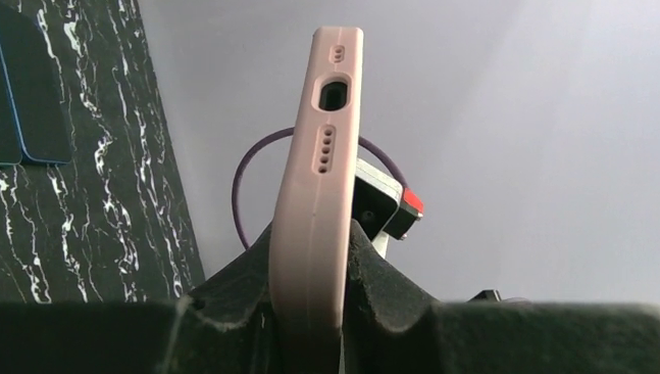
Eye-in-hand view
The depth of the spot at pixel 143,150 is 62.5 cm.
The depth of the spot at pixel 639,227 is 77.1 cm.
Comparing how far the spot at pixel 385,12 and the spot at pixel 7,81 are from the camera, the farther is the spot at pixel 385,12.
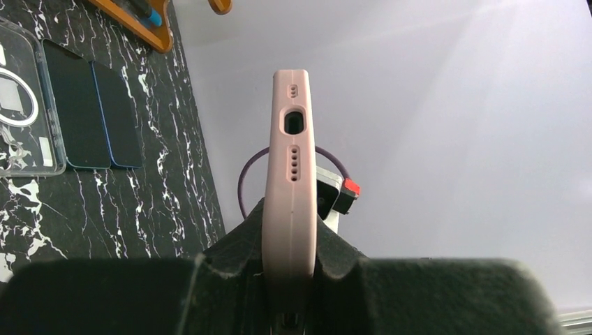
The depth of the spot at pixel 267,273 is 7.1 cm.
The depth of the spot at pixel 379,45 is 74.8 cm.
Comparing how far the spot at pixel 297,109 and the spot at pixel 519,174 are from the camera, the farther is the spot at pixel 519,174.
